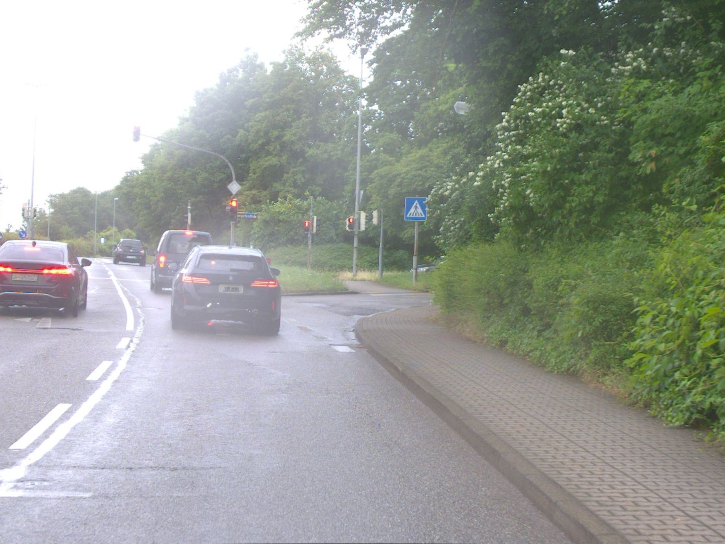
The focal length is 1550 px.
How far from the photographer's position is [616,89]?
70.3 ft

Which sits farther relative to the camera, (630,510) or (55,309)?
(55,309)

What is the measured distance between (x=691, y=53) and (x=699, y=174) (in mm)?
4231

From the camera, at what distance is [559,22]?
25.9 meters

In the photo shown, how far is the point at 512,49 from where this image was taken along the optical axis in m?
26.0

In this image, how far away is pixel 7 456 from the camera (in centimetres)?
1095

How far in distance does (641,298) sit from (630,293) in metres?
0.22

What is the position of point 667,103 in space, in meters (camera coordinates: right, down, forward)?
(3.94, -2.17, 20.14)

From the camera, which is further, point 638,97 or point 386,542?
point 638,97

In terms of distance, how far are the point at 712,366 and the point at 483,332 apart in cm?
1262

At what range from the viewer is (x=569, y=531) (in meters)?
8.23

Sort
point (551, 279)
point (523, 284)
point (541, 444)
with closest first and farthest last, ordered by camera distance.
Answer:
point (541, 444), point (551, 279), point (523, 284)

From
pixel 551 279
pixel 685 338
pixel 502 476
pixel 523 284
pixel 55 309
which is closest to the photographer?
pixel 502 476

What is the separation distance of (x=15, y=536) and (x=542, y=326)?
1392cm

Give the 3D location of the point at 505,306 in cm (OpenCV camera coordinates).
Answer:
(225, 54, 2450)

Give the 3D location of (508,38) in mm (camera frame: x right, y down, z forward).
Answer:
(2491, -3954, 26519)

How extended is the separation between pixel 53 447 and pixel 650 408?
5.36 meters

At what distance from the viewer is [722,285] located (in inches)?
484

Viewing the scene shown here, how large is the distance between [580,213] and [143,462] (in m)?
11.0

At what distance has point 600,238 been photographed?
2074 cm

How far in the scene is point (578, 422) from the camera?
1277 centimetres

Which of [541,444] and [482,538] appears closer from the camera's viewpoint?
[482,538]

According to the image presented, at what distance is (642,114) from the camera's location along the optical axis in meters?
20.5
